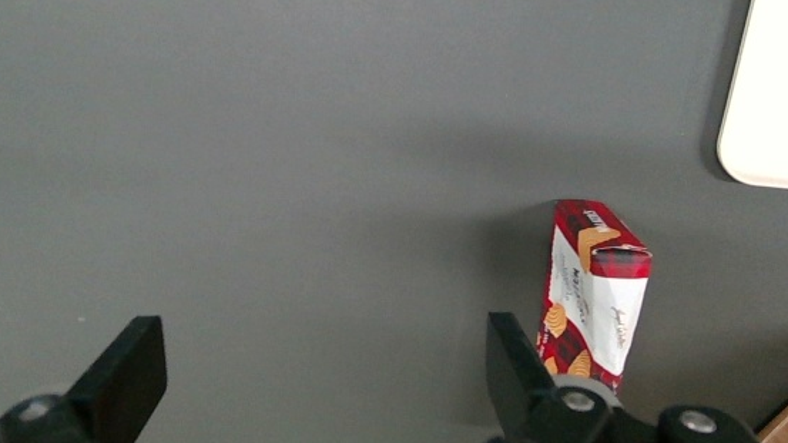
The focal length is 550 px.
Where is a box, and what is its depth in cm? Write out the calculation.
Pixel: (592, 294)
Edge pixels: (584, 375), (607, 208)
Size in the image = √((607 − 584)² + (375 − 208)²) = 169 px
Real size ≈ 13.2 cm
Depth = focal length × real size ÷ size in the image = 550 × 13.2 ÷ 169 = 43.0 cm
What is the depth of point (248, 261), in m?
0.529
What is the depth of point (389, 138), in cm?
48.7
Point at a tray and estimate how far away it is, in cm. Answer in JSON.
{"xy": [780, 49], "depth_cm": 43.4}
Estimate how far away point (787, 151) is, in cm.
45.1
